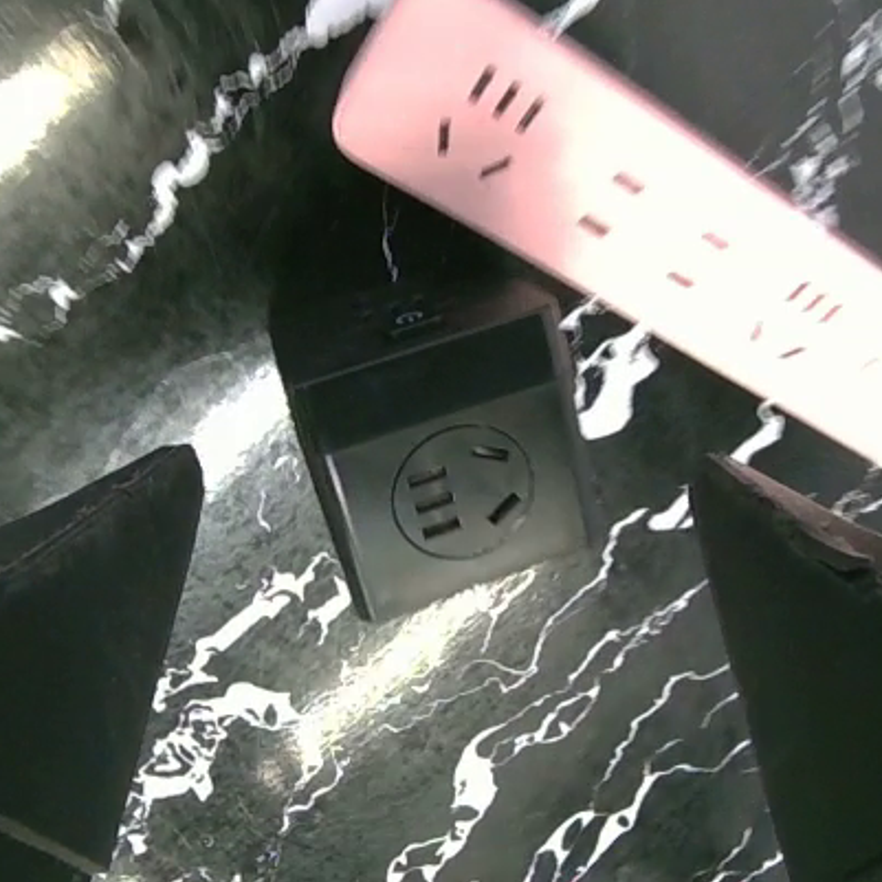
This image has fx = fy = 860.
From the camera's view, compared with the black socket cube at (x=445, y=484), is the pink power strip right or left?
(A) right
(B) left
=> A
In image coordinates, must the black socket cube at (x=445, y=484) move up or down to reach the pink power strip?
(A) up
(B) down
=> A
